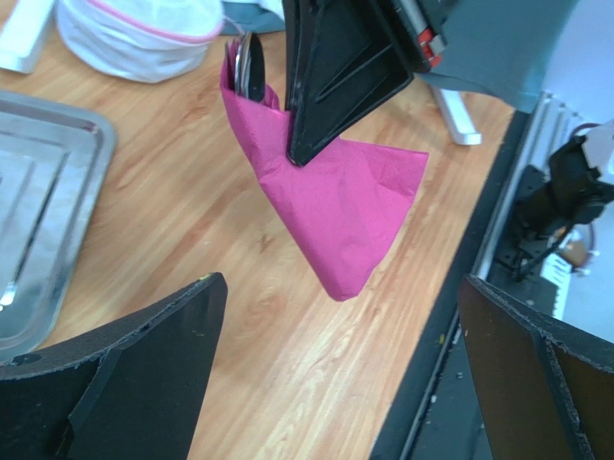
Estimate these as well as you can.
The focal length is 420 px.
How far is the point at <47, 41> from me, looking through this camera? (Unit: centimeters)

49.3 centimeters

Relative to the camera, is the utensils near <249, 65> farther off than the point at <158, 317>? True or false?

True

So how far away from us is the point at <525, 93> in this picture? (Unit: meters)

0.481 meters

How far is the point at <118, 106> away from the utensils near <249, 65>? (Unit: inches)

13.0 inches

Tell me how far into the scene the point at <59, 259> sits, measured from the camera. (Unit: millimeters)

394 millimeters

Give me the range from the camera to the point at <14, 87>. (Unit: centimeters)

46.0 centimeters

